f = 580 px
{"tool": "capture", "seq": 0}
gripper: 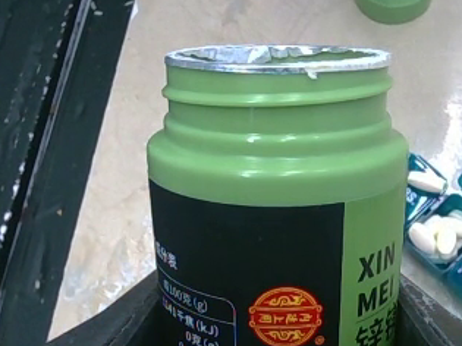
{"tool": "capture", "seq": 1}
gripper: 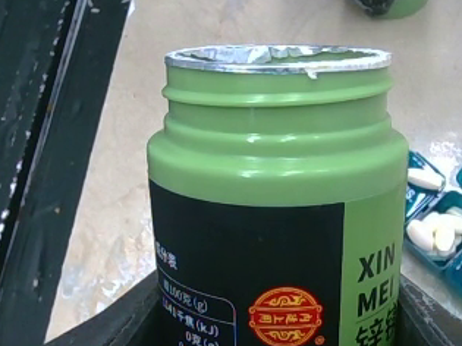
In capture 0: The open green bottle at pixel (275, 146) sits 8.9cm from the camera.
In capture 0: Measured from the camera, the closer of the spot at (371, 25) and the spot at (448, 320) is the spot at (448, 320).
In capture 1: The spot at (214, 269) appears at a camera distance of 9.5cm.
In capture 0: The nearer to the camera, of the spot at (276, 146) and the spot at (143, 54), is the spot at (276, 146).
